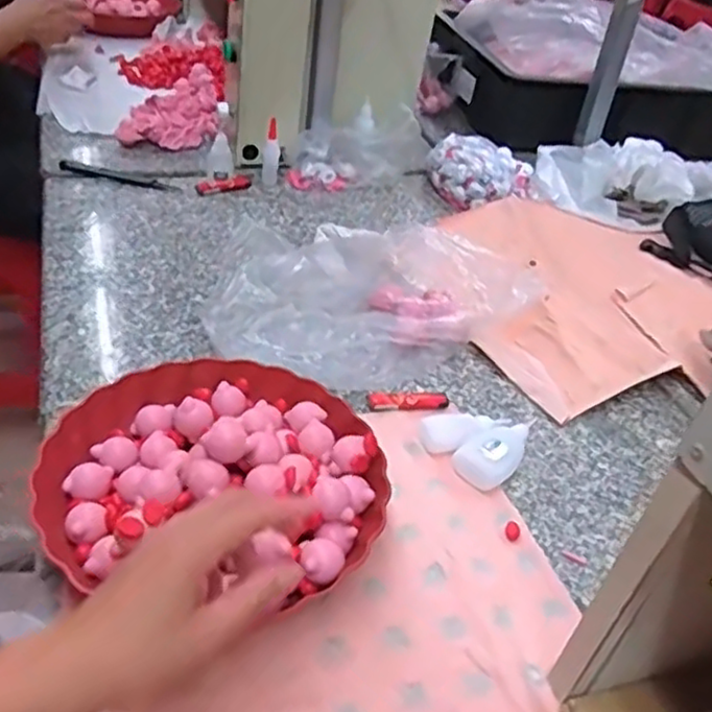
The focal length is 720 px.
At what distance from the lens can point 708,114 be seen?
119.2cm

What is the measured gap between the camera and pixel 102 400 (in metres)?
0.562

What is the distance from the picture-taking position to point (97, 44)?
4.221 ft

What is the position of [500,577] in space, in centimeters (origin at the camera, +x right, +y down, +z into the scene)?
(10.8, 16.5, 53.7)

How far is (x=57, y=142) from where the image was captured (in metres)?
0.992

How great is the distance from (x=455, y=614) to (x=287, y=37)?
0.737m

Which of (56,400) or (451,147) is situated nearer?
(56,400)

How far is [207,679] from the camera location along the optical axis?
0.445 m

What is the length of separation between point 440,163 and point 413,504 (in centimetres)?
59.7

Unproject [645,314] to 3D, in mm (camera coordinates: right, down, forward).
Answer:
(342, -49, 852)

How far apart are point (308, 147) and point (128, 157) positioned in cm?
24.5

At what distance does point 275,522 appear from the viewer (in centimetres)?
38.6

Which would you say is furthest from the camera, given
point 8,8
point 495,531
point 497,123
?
point 497,123

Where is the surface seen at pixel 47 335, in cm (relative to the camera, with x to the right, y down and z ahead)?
(-29.0, -1.9, 67.8)

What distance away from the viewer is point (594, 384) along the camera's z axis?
2.371 ft

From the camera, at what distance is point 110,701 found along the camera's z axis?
343mm

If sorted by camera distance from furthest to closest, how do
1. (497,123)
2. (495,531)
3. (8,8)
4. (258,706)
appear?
(497,123), (8,8), (495,531), (258,706)

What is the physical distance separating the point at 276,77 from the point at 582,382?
557 millimetres

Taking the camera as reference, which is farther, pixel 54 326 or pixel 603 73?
pixel 603 73

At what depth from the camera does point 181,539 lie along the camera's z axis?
36.2 centimetres

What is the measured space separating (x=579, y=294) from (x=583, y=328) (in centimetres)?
10.8

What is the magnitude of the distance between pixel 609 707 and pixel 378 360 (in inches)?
14.32

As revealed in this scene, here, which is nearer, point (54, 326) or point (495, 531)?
point (495, 531)
